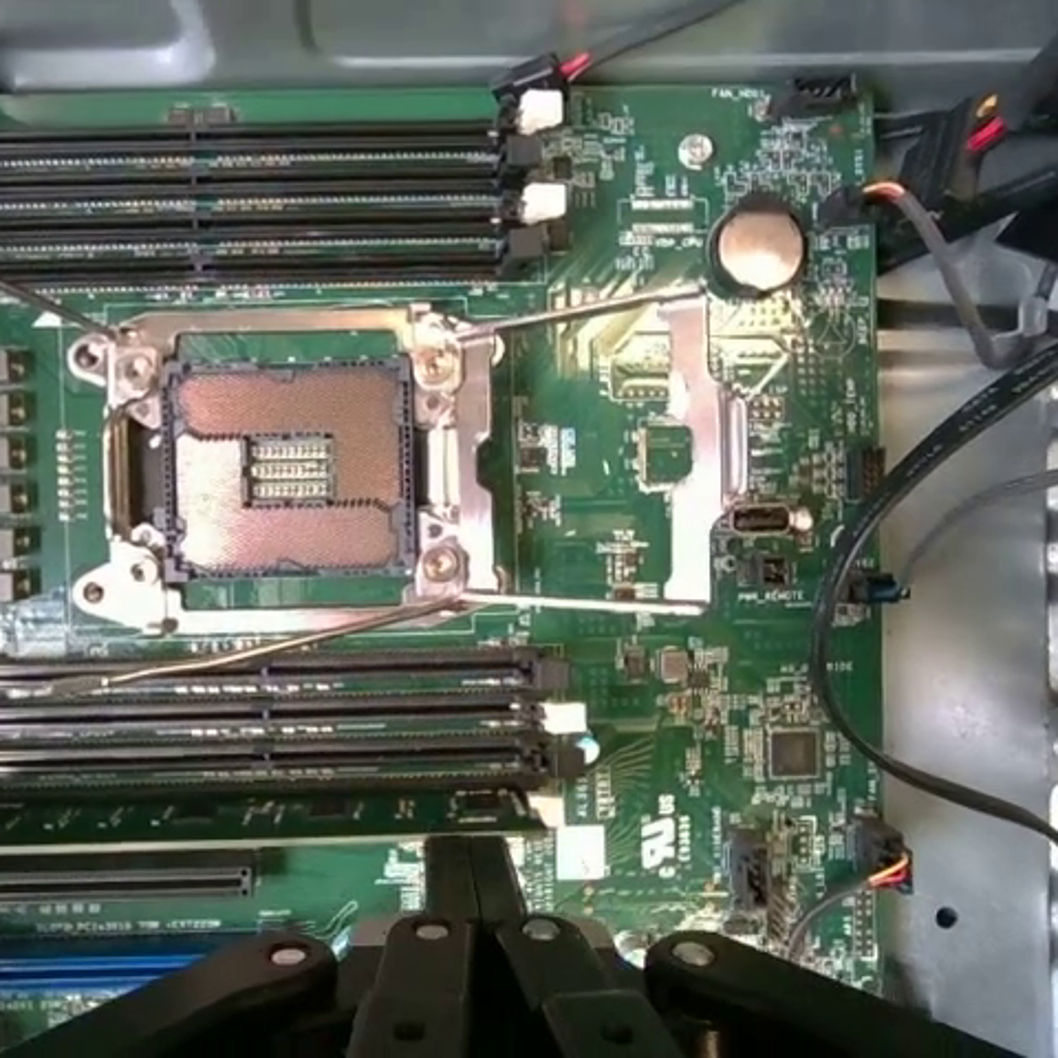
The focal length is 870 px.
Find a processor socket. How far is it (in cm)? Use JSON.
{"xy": [285, 461], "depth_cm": 20.7}
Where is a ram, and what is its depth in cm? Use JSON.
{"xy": [225, 818], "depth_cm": 19.0}
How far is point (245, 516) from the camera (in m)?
0.206
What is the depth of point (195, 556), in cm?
20.6
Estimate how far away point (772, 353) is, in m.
0.210
